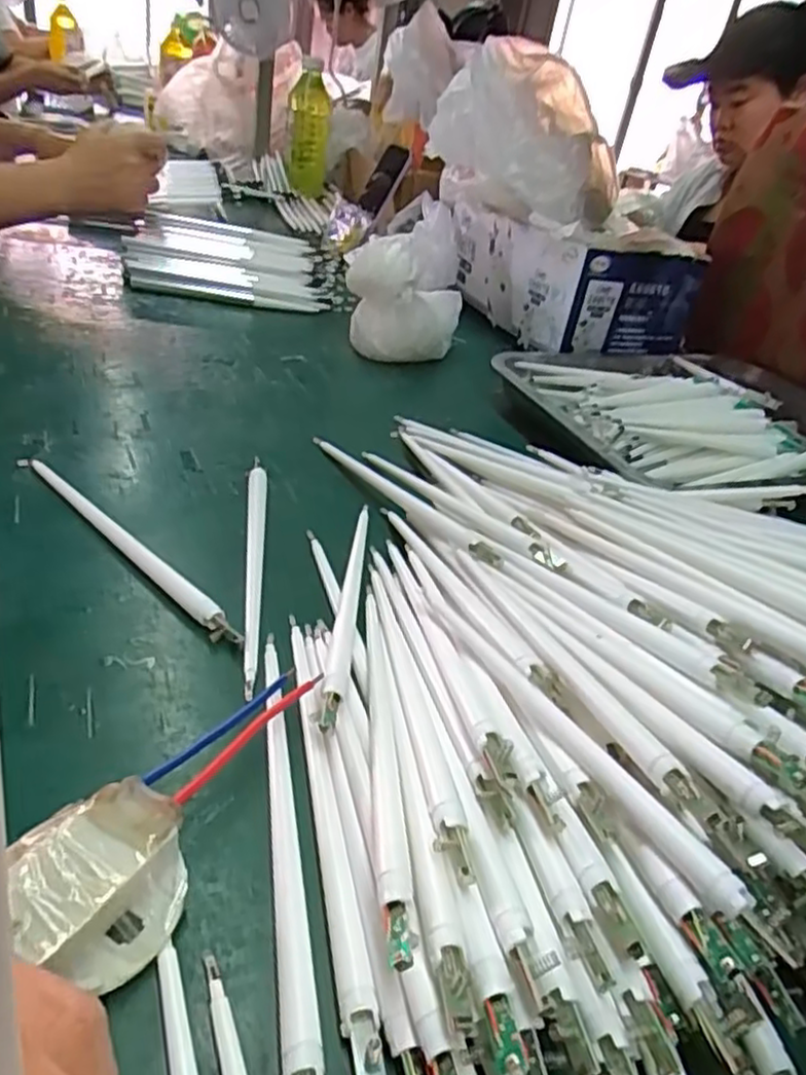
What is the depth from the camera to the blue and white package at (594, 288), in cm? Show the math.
Edges: (458, 265), (687, 318)
Real size parallel to the image plane ~ 27.1 cm
Size in pixels = sqrt((687 - 458)**2 + (318 - 265)**2) = 235 px
Focal length ~ 720 px
Depth = focal length * real size / size in pixels = 720 * 27.1 / 235 = 83.0 cm
